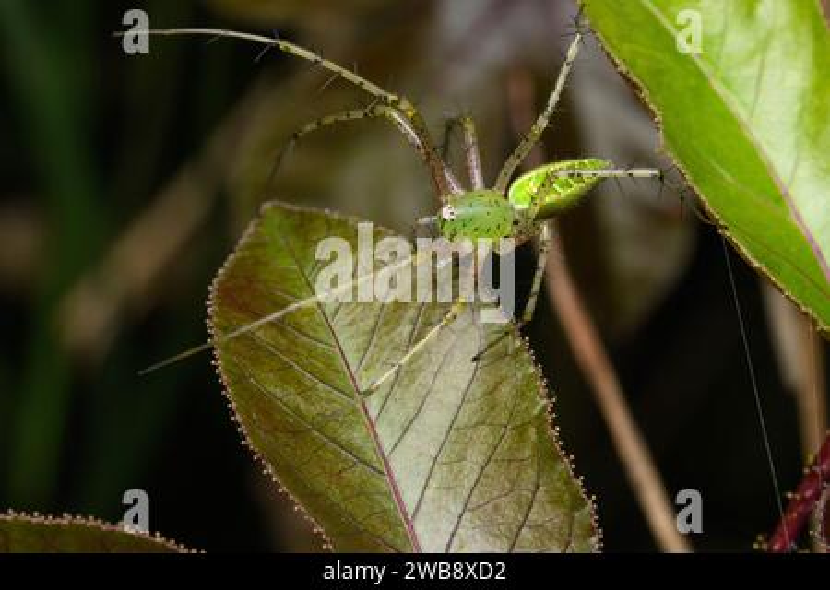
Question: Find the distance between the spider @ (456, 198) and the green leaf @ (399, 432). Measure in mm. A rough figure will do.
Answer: About 49 mm apart.

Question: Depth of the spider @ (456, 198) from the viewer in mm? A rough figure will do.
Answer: Maybe 170 mm.

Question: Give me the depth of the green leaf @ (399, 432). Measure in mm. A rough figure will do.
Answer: About 126 mm from the camera.

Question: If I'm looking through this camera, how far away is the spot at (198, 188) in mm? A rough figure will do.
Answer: The camera is 233 mm from the spot at (198, 188).

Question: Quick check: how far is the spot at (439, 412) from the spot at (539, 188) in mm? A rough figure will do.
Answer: Straight line: 44 mm.

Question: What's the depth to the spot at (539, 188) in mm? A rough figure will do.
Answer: Approximately 165 mm.

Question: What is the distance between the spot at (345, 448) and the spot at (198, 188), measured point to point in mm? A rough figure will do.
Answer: Somewhere around 114 mm.

